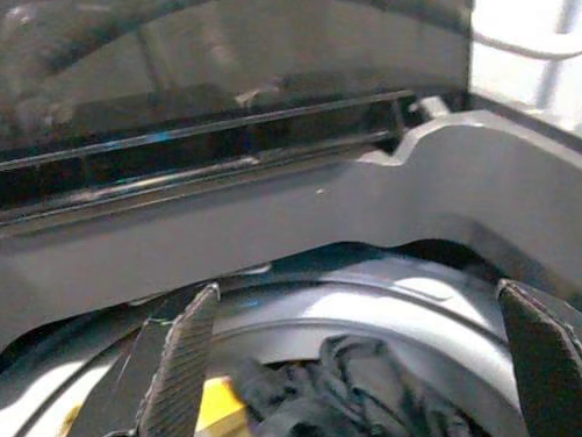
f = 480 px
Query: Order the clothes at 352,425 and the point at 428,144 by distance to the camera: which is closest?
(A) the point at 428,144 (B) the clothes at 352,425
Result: A
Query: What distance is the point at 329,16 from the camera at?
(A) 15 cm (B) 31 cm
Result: B
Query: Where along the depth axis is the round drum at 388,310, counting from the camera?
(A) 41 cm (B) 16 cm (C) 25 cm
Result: A
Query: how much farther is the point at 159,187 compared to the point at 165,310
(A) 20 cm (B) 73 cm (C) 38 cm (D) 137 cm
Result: A
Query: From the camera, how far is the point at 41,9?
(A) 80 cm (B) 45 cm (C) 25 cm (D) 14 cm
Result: C
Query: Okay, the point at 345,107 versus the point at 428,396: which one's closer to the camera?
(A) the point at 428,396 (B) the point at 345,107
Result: B
